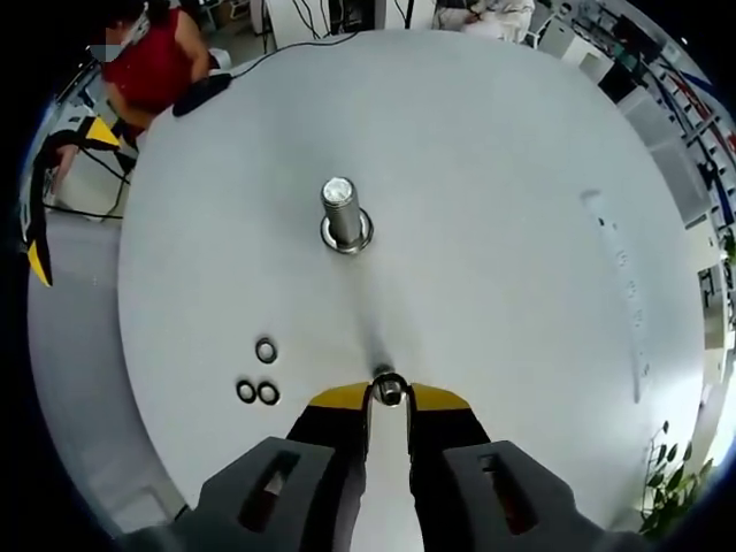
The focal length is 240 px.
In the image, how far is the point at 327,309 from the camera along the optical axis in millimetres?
172

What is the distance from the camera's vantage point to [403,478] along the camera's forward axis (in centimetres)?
14.5

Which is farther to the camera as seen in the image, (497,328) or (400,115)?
(400,115)

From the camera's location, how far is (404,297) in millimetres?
175

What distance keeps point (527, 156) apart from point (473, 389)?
24.4cm

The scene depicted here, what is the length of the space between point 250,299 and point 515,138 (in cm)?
31.9

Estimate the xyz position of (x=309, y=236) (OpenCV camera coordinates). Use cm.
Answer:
(-5.2, -3.5, 18.4)

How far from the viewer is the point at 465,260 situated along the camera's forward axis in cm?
18.1

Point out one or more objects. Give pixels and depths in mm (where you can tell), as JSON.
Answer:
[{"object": "large bolt", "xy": [344, 219], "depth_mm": 133}, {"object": "small bolt", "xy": [389, 389]}, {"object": "white table", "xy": [518, 171], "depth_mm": 203}]

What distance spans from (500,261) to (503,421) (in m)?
0.132

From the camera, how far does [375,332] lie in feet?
0.556

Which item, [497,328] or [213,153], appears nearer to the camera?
[497,328]

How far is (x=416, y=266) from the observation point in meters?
0.180

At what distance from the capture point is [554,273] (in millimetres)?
181

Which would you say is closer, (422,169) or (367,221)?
(367,221)

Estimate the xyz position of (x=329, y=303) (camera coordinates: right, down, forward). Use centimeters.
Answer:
(-3.4, 1.6, 17.3)

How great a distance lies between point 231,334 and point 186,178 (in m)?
0.192

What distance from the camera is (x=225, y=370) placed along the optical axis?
160 mm
